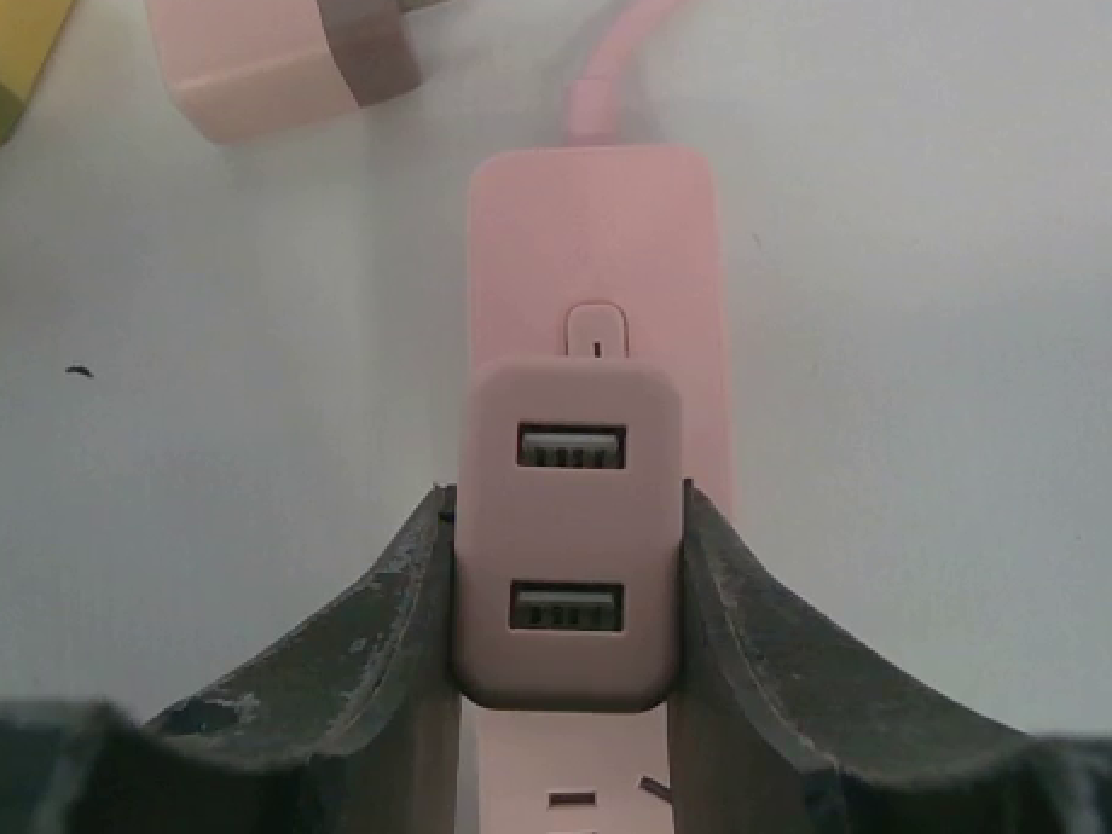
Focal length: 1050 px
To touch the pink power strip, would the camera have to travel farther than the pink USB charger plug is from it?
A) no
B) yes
B

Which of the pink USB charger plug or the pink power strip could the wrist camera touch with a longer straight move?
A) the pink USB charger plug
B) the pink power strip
B

